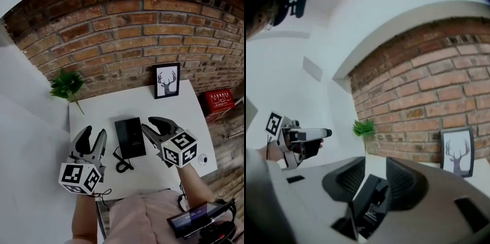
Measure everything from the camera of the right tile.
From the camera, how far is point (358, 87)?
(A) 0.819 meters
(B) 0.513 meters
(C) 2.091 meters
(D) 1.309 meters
(B) 0.513 meters
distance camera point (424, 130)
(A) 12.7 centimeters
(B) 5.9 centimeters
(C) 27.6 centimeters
(C) 27.6 centimeters
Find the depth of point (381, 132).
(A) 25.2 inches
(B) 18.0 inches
(B) 18.0 inches
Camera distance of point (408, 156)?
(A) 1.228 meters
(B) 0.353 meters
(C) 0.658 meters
(B) 0.353 meters
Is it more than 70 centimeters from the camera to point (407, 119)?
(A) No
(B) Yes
(A) No
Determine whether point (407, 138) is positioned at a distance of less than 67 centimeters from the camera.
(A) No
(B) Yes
(B) Yes
